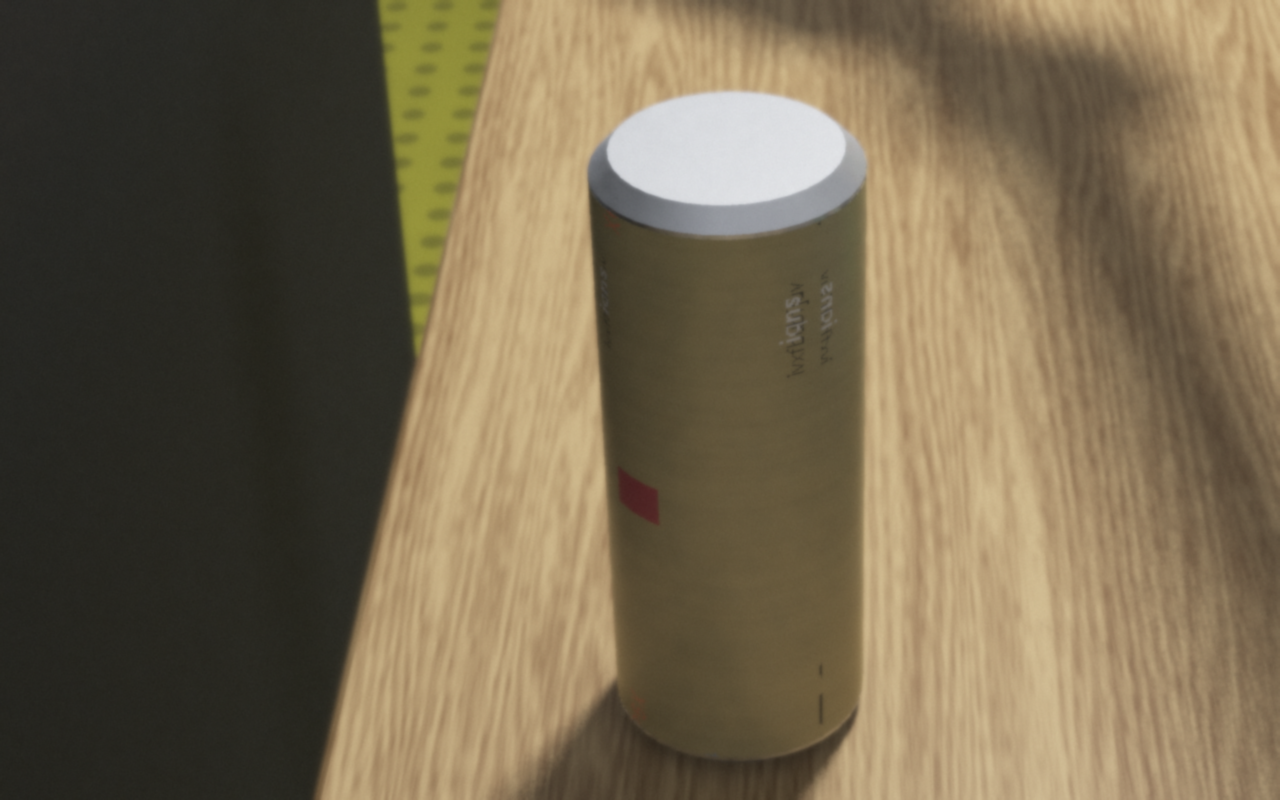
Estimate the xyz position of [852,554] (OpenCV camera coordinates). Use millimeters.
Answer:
(43, 31, 527)

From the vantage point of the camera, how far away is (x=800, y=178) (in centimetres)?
47.8

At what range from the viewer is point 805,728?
21.23 inches

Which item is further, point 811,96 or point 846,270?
point 811,96

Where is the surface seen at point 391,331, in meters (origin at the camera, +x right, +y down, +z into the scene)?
(-0.133, -0.037, 1.386)

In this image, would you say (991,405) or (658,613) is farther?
(991,405)

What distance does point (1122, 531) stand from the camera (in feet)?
1.991

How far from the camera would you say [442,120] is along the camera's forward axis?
2224 mm

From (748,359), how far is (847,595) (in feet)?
0.228

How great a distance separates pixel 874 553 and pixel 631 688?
8.4 centimetres

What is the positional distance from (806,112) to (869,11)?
35.6 cm

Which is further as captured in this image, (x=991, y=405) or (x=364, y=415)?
(x=364, y=415)

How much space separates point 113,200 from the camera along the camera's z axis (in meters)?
0.840

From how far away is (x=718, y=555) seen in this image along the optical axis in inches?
20.10

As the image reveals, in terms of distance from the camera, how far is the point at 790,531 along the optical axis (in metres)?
0.510

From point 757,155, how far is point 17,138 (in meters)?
0.324

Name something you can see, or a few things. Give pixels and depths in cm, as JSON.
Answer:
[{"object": "can", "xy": [733, 418], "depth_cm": 49.2}]

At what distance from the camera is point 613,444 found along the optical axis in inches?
20.24
